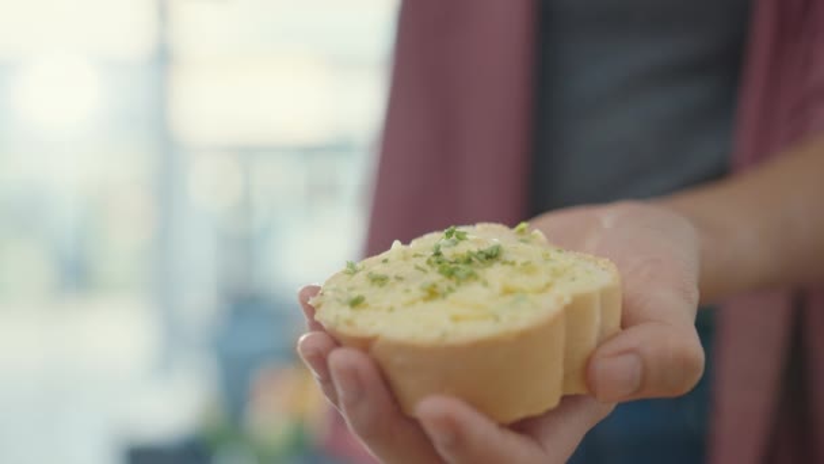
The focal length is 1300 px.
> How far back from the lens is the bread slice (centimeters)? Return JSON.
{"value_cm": 38.6}
